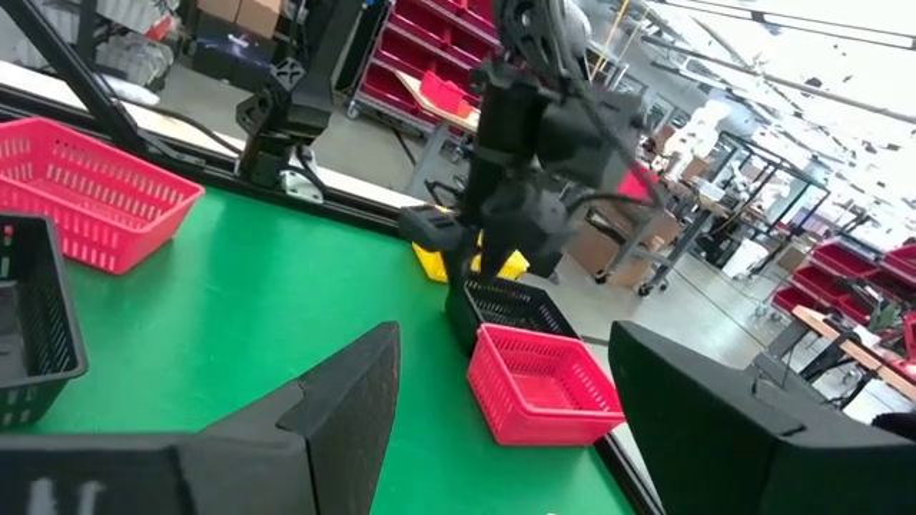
**Were the black basket near (43, 355) exchanged with an item placed at the very middle of the picture, in which direction, right or left, would the item be carried?**
left

**Would the black basket near (43, 355) be right of centre in a horizontally flipped copy of this image?**
yes

